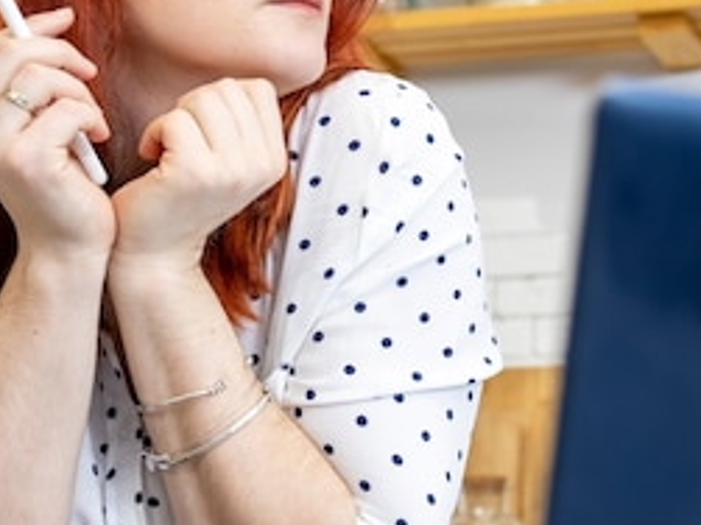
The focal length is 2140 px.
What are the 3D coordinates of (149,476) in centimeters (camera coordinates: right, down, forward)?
(-14, 15, 150)

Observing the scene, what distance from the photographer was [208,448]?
1.33m

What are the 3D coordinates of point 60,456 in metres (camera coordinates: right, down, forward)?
(-0.18, 0.12, 1.35)

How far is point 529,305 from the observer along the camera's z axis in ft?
9.82

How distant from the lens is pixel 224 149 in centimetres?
135

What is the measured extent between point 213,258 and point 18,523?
280 mm

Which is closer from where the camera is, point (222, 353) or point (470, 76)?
point (222, 353)

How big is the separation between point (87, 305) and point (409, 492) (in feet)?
0.78

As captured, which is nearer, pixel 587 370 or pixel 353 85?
pixel 587 370

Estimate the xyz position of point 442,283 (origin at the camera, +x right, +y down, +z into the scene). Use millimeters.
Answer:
(64, 14, 1479)

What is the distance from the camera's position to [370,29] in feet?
9.37

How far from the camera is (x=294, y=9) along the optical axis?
1537mm

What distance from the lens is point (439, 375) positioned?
1.44m

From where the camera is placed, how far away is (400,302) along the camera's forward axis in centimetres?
145

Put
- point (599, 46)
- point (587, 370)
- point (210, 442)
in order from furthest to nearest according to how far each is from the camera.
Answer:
1. point (599, 46)
2. point (210, 442)
3. point (587, 370)

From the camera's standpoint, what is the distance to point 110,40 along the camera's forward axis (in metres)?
1.62

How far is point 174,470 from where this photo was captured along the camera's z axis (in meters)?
1.36

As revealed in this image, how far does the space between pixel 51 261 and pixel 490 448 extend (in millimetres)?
1603

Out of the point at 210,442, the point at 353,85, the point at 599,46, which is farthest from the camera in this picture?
the point at 599,46

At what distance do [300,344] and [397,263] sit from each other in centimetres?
9

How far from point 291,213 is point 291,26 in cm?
13

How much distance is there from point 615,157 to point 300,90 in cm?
114

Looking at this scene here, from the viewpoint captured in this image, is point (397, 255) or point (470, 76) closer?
point (397, 255)
